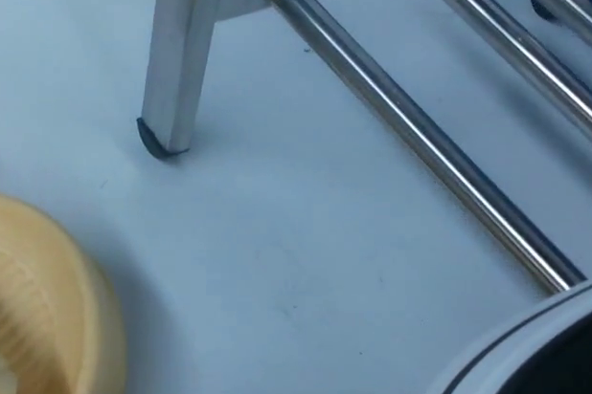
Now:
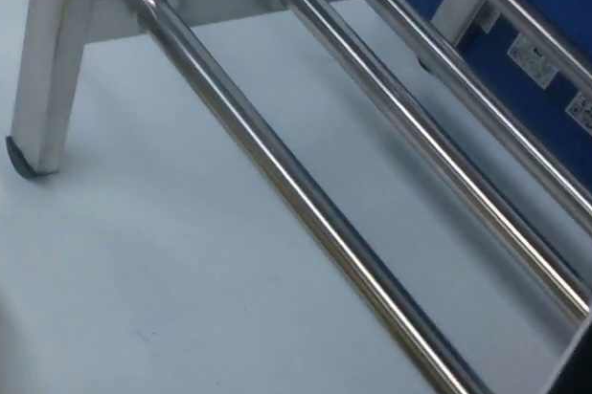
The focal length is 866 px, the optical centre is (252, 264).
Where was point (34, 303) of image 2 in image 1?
[178, 281]
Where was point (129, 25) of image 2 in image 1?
[254, 0]
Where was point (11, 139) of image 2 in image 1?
[142, 120]
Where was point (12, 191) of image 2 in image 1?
[147, 172]
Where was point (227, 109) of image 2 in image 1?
[363, 77]
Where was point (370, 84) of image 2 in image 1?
[502, 40]
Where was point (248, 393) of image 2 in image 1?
[393, 360]
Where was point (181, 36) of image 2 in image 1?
[306, 6]
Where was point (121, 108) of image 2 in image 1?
[240, 82]
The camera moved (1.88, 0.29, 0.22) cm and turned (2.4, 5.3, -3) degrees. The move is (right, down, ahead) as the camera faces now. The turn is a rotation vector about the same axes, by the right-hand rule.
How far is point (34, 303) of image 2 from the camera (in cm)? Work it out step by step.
Match in image 1: (178, 281)
Lens distortion: small
Corrected for the turn = (178, 281) rotated by (-2.4, -5.3, 3) degrees = (95, 312)
Shift in x = 95 − 34 = 61 px
Pixels from centre = 95 − 252 = -157 px
Depth = (focal length × move right − pixels from centre × move ahead) ÷ shift = (866 × 1.88 − (-157) × 0.22) ÷ 61 = (1628.08 − (-34.54)) ÷ 61 = 1662.62 ÷ 61 = 27.3 cm
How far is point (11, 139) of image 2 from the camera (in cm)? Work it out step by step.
Match in image 1: (142, 120)
Lens distortion: small
Corrected for the turn = (142, 120) rotated by (-2.4, -5.3, 3) degrees = (67, 147)
Shift in x = 67 − 11 = 56 px
Pixels from centre = 67 − 252 = -185 px
Depth = (focal length × move right − pixels from centre × move ahead) ÷ shift = (866 × 1.88 − (-185) × 0.22) ÷ 56 = (1628.08 − (-40.7)) ÷ 56 = 1668.78 ÷ 56 = 29.8 cm
